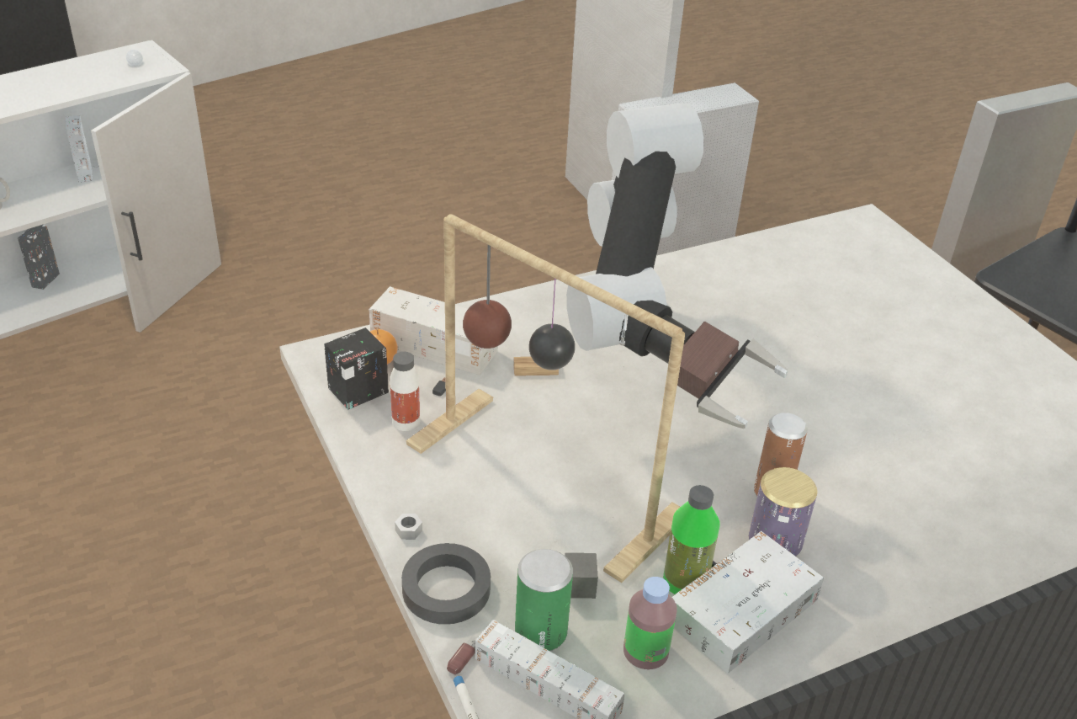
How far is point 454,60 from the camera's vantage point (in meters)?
4.693

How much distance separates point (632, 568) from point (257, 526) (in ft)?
4.585

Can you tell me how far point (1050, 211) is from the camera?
12.925 ft

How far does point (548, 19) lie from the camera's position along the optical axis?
5.064m

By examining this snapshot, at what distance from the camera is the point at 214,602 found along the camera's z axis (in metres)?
2.480

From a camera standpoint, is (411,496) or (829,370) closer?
(411,496)

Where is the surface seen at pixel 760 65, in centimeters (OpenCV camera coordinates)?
(93.2, -123.6, 478.3)

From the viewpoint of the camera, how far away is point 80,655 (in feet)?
7.739

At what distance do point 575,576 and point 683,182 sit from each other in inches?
81.96

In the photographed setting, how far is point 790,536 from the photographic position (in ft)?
4.929

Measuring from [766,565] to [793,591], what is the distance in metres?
0.051

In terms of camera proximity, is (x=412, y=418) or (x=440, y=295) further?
(x=440, y=295)

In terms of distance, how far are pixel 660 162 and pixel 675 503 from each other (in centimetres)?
49.5

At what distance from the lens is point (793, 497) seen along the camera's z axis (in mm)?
1477

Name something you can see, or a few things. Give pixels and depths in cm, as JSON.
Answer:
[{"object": "can", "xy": [784, 508], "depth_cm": 147.0}, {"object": "ball", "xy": [552, 346], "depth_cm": 145.4}]

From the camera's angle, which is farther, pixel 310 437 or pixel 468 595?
pixel 310 437

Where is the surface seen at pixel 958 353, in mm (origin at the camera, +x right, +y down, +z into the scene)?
(706, -11, 1913)

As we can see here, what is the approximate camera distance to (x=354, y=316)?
3301 mm
